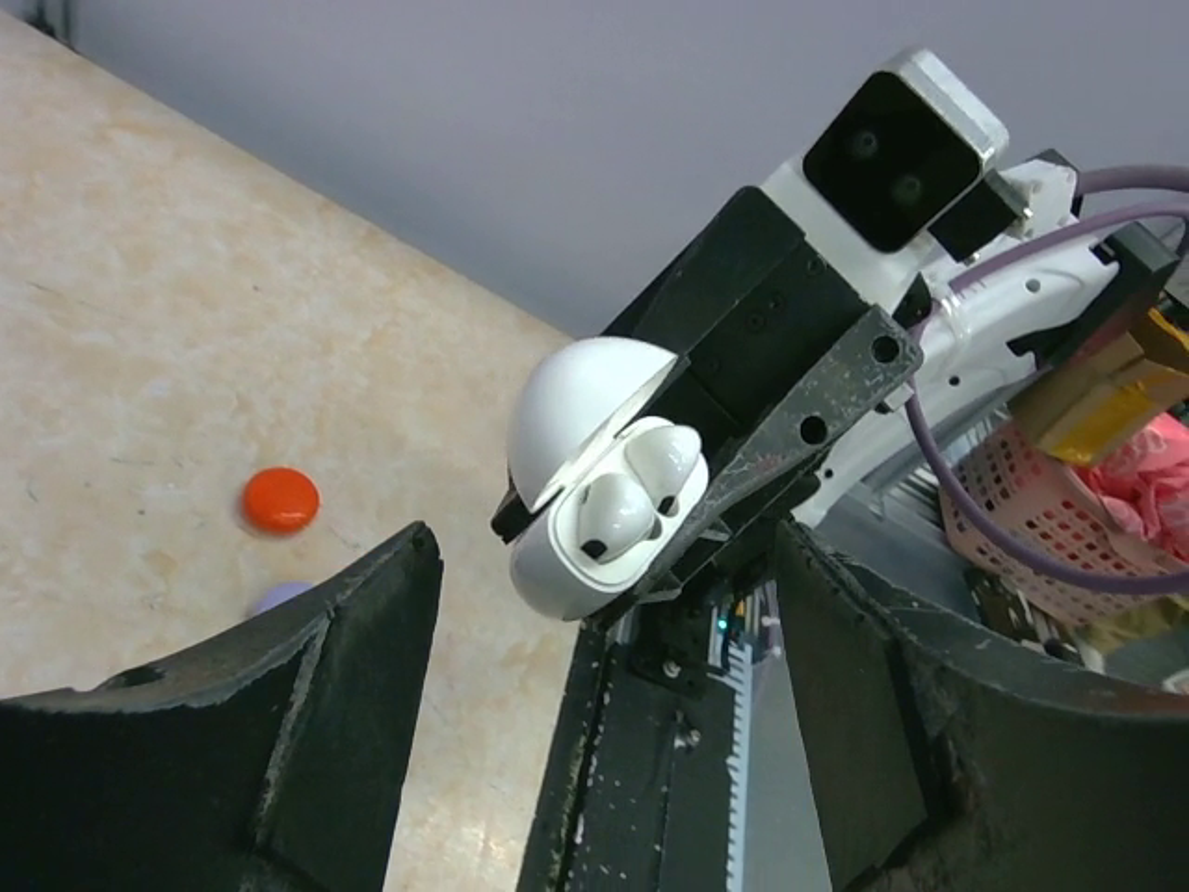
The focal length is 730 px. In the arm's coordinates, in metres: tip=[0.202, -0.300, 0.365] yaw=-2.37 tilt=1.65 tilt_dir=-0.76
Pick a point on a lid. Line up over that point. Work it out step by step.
Lid: at (567, 398)
Spot straight below the gripper: (608, 540)
Offset right in the image ≈ -0.022 m
Offset up in the image ≈ 0.000 m
Image right, in the arm's axes = (cos(yaw), sin(yaw)) = (cos(-2.37), sin(-2.37)) = (-0.717, -0.697)
Image up, in the arm's axes = (-sin(yaw), cos(yaw)) = (0.697, -0.717)
Move = offset right × image right + offset up × image up = -0.022 × (-0.717, -0.697) + 0.000 × (0.697, -0.717) = (0.016, 0.015) m
New position = tip + move = (0.202, -0.300) + (0.016, 0.015) = (0.218, -0.285) m
Distance to move = √(0.016² + 0.015²) = 0.022 m
Lined up before moving (within 0.02 m)? 0.022 ≥ 0.02, so no
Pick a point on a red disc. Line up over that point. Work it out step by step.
Red disc: at (281, 498)
Spot straight below the gripper: (608, 540)
Offset right in the image ≈ -0.093 m
Offset up in the image ≈ 0.226 m
Image right, in the arm's axes = (cos(yaw), sin(yaw)) = (cos(-2.37), sin(-2.37)) = (-0.717, -0.697)
Image up, in the arm's axes = (-sin(yaw), cos(yaw)) = (0.697, -0.717)
Move = offset right × image right + offset up × image up = -0.093 × (-0.717, -0.697) + 0.226 × (0.697, -0.717) = (0.224, -0.097) m
New position = tip + move = (0.202, -0.300) + (0.224, -0.097) = (0.426, -0.397) m
Distance to move = √(0.224² + (-0.097)²) = 0.244 m
Lined up before moving (within 0.02 m)? 0.244 ≥ 0.02, so no
